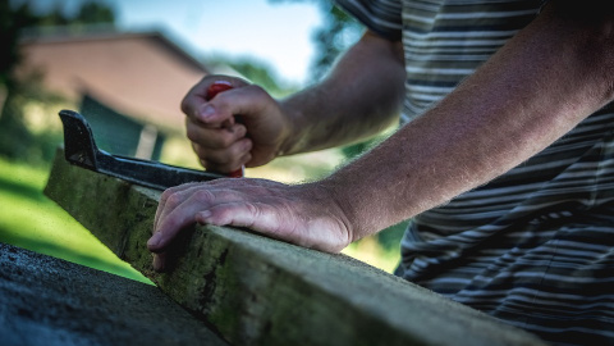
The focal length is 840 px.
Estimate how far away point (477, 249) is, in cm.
79.6
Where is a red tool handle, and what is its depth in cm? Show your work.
Location: (211, 95)
Endpoints: (216, 81), (238, 177)
Size in the image = sqrt((238 - 216)^2 + (177 - 81)^2) = 98 px
Physical size ≈ 10.0 cm
Distance = focal length * physical size / size in the image = 840 * 10.0 / 98 = 85.7 cm
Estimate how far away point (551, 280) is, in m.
0.73
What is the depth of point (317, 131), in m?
0.99
